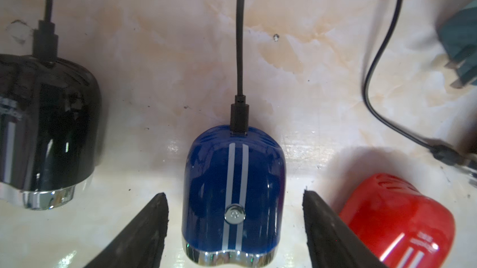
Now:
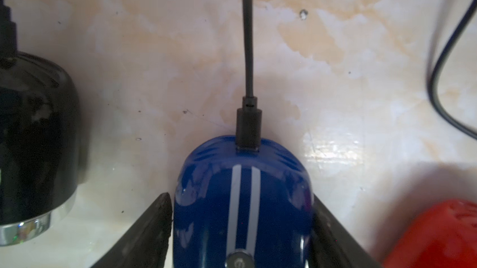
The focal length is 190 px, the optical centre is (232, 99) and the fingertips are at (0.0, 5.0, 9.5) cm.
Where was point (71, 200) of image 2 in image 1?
[90, 177]
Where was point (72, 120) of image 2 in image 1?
[96, 112]
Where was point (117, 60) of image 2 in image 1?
[132, 65]
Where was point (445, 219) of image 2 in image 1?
[372, 186]
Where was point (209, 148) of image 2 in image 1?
[210, 134]
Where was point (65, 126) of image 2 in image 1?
[91, 117]
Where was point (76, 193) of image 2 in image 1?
[93, 173]
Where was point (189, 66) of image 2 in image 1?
[189, 72]
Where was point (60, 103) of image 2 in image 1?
[89, 98]
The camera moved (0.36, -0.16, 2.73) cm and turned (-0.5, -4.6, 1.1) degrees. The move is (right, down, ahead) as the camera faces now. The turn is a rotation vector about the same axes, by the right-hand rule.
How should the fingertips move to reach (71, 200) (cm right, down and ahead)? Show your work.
In image 1: (90, 177)
Lens distortion: small
With the camera's turn undone = (90, 177) rotated by (0.5, 4.6, -1.1) degrees = (114, 173)
Shift in x = 114 − 71 = 43 px
Pixels from centre = 114 − 232 = -118 px
Depth = (focal length × move right − pixels from centre × move ahead) ÷ shift = (190 × 0.36 − (-118) × 2.73) ÷ 43 = (68.4 − (-322.14)) ÷ 43 = 390.54 ÷ 43 = 9.1 cm
Right of the camera ≈ -7.7 cm
Down from the camera ≈ 4.5 cm
Offset = (right, down, depth) − fingertips = (-7.7, 4.5, 9.1) − (0.0, 5.0, 9.5) = (-7.7, -0.5, -0.4) cm
Between the fingers? no
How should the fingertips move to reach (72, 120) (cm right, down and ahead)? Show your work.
In image 1: (96, 112)
Lens distortion: small
With the camera's turn undone = (96, 112) rotated by (0.5, 4.6, -1.1) degrees = (118, 112)
Shift in x = 118 − 72 = 46 px
Pixels from centre = 118 − 232 = -114 px
Depth = (focal length × move right − pixels from centre × move ahead) ÷ shift = (190 × 0.36 − (-114) × 2.73) ÷ 46 = (68.4 − (-311.22)) ÷ 46 = 379.62 ÷ 46 = 8.3 cm
Right of the camera = (x − centre x) × depth ÷ focal length = (72 − 232) × 8.3 ÷ 190 = -7.0 cm
Down from the camera = (y − centre y) × depth ÷ focal length = (120 − 99) × 8.3 ÷ 190 = 0.9 cm
Offset = (right, down, depth) − fingertips = (-7.0, 0.9, 8.3) − (0.0, 5.0, 9.5) = (-7.0, -4.1, -1.2) cm
Between the fingers? no
